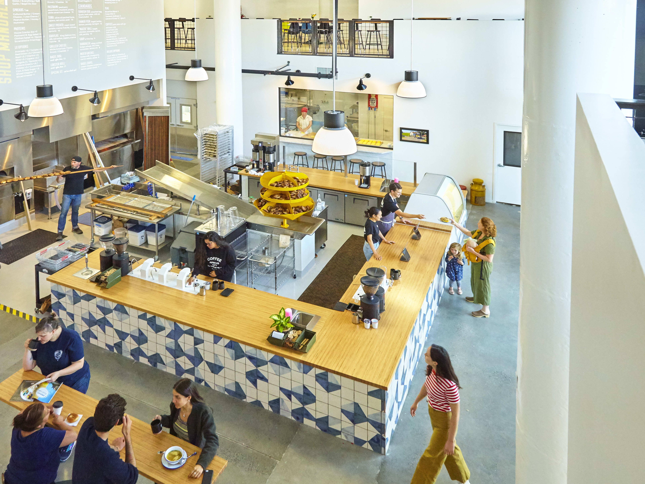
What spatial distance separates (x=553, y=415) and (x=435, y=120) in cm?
959

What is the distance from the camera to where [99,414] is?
332 cm

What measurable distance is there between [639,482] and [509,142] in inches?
429

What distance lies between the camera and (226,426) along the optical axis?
5078mm

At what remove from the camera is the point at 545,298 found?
2.75 meters

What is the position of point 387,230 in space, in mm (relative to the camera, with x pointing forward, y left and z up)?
(7434, -901, 163)

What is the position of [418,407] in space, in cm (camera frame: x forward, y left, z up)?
(534, -96, -166)

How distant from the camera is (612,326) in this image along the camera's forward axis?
1088 mm

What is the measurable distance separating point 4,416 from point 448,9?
10669 mm

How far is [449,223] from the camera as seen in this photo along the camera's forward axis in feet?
25.4

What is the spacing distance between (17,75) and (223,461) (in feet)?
25.6

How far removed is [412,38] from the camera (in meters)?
11.3

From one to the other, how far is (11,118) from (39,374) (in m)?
5.91

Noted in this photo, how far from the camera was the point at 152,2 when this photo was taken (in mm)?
11414

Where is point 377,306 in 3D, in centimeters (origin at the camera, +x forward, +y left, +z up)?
(516, -53, -63)

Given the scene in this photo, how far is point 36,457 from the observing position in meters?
3.53

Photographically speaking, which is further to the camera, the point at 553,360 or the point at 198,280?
the point at 198,280

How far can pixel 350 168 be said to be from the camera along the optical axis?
1162 centimetres

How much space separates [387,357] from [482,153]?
7676 mm

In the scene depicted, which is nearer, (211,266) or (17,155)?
(211,266)

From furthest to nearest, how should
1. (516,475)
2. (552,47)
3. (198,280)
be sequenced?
(198,280)
(516,475)
(552,47)

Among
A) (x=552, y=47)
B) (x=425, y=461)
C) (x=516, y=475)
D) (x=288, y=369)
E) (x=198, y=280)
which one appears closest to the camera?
(x=552, y=47)

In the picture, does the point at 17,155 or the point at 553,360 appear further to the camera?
the point at 17,155
